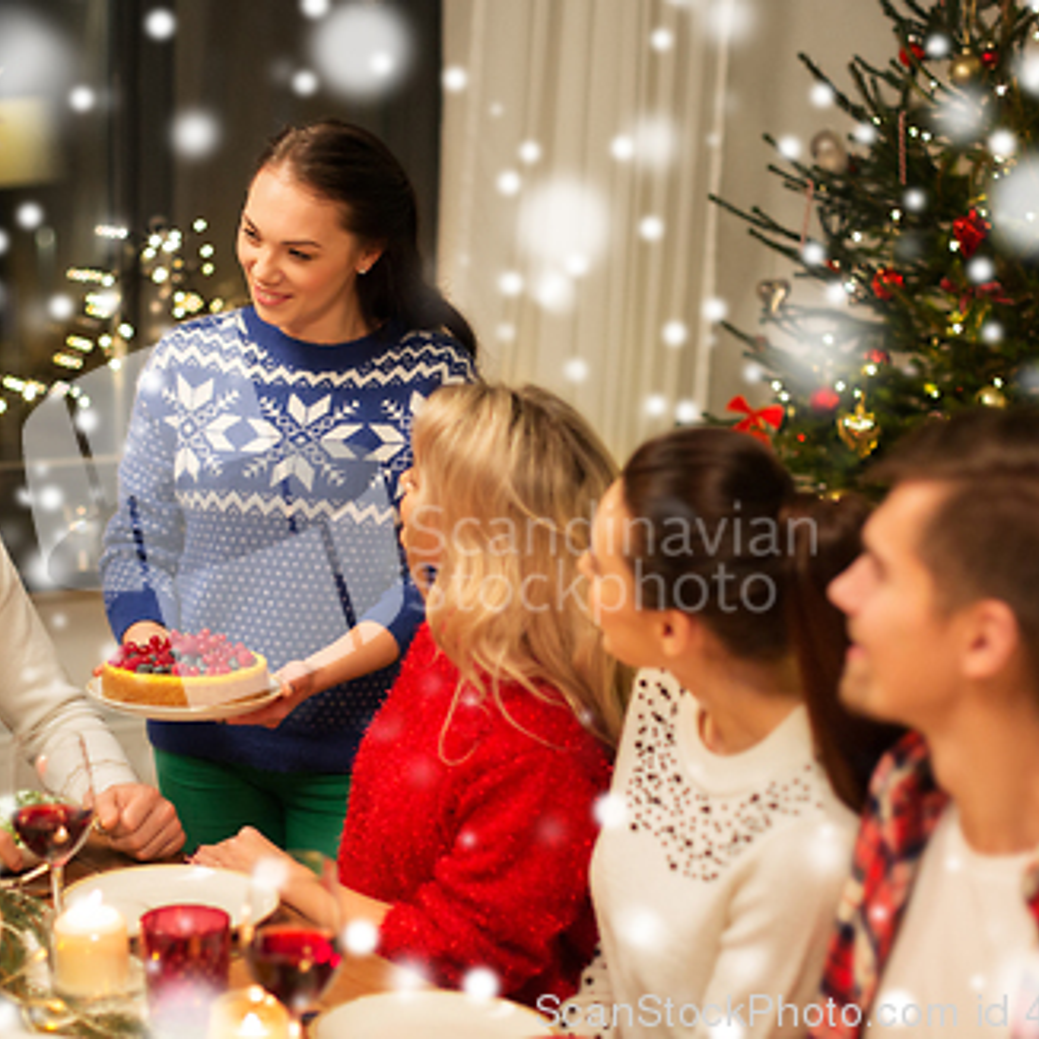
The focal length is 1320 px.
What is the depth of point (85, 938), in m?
1.186
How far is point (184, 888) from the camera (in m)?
1.480
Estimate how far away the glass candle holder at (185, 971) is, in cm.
110.8
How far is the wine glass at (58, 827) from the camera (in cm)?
135.0
